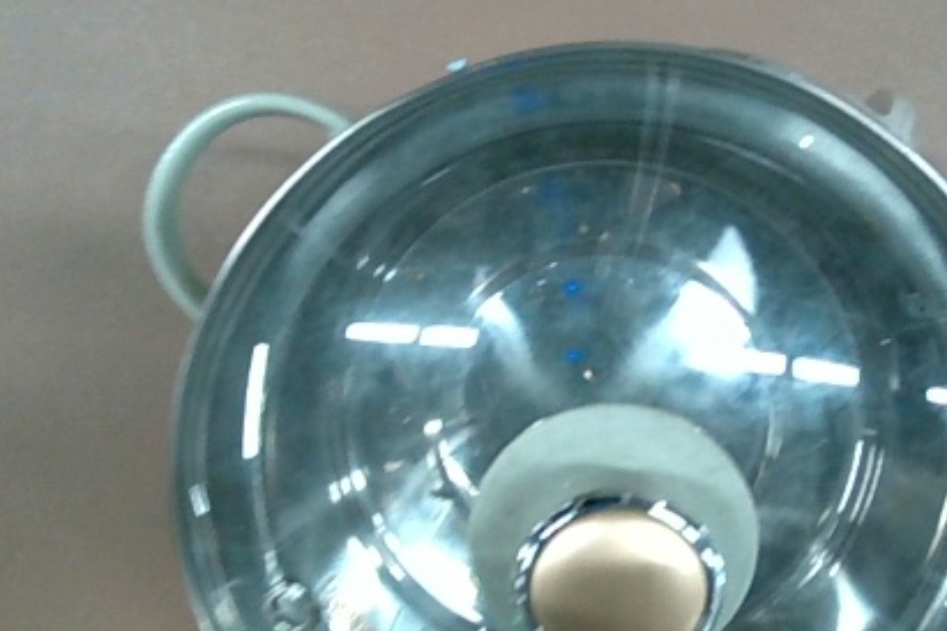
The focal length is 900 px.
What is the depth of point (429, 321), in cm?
29.7
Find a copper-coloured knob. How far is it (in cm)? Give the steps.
Pixel: (618, 583)
Endpoints: (528, 593), (708, 593)
Size in the image = 708 - 528 = 180 px
True size ~ 3.7 cm
Distance from the camera = focal length * true size / size in the image = 900 * 3.7 / 180 = 18.5 cm
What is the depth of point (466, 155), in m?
0.243
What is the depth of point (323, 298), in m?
0.253
